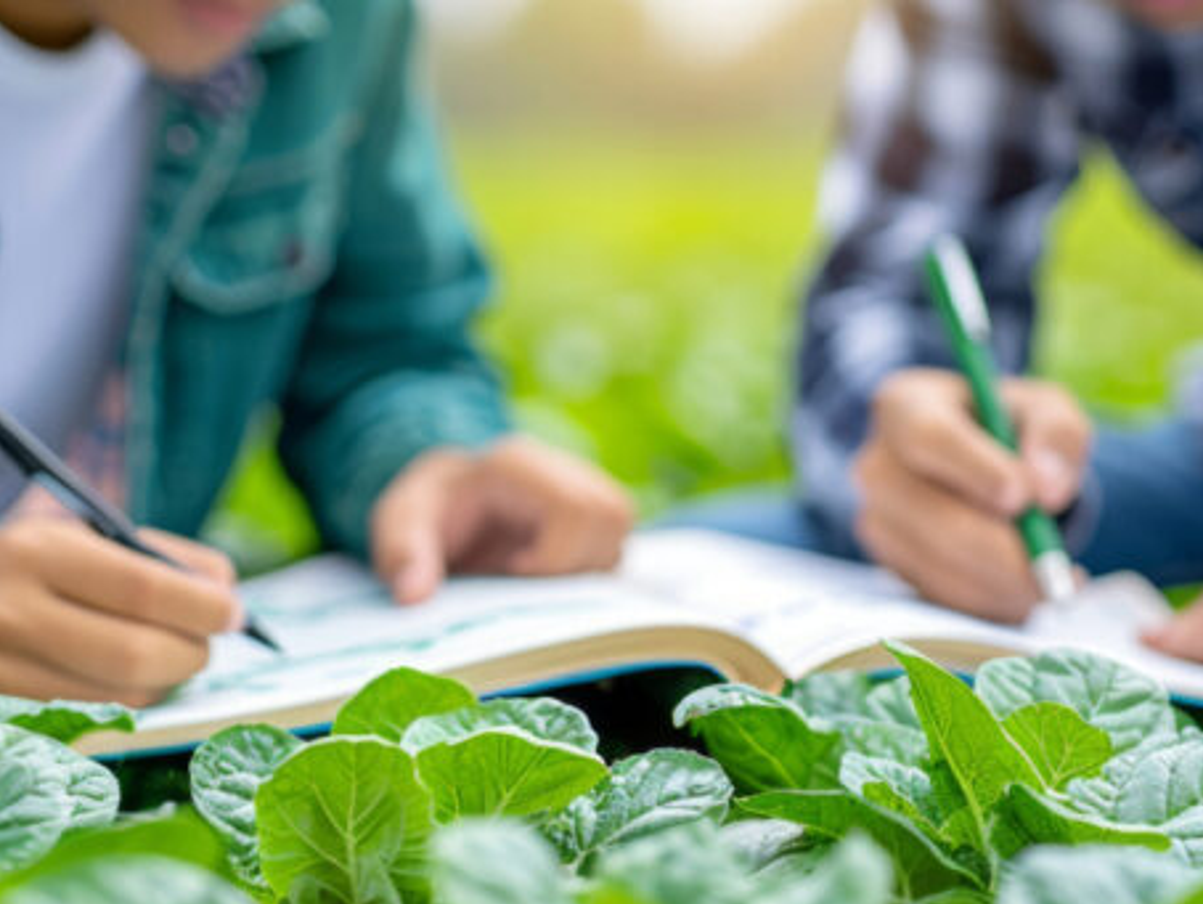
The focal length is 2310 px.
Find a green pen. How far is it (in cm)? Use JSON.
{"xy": [989, 401], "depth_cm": 88.2}
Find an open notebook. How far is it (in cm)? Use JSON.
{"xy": [631, 626], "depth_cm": 70.4}
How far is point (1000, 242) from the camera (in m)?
1.143
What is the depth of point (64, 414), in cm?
104.8
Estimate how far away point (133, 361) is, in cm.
102.5
